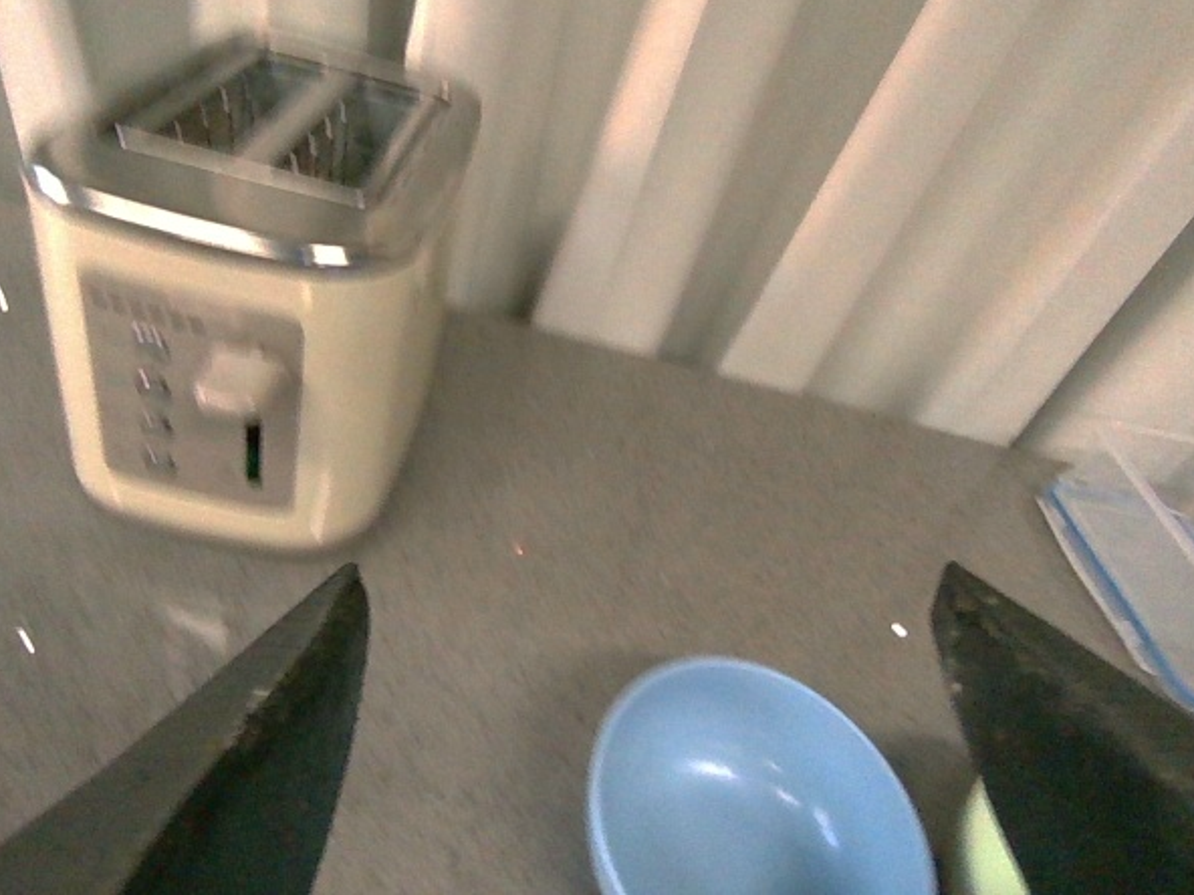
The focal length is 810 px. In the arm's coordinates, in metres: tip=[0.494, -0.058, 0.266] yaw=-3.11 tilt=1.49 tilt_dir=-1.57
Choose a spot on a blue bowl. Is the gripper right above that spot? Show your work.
Blue bowl: at (761, 785)
Where the gripper would land: below the picture
Gap right in the picture ≈ 0.148 m
Gap up in the picture ≈ 0.122 m
Picture right, in the arm's axes = (cos(yaw), sin(yaw)) = (cos(-3.11), sin(-3.11)) = (-1.000, -0.032)
Picture up, in the arm's axes = (-sin(yaw), cos(yaw)) = (0.032, -1.000)
Move = gap right × picture right + gap up × picture up = 0.148 × (-1.000, -0.032) + 0.122 × (0.032, -1.000) = (-0.144, -0.127) m
Goal = tip + move = (0.494, -0.058) + (-0.144, -0.127) = (0.350, -0.185) m
Distance to move = √((-0.144)² + (-0.127)²) = 0.192 m
Lined up (within 0.02 m)? 0.192 ≥ 0.02, so no
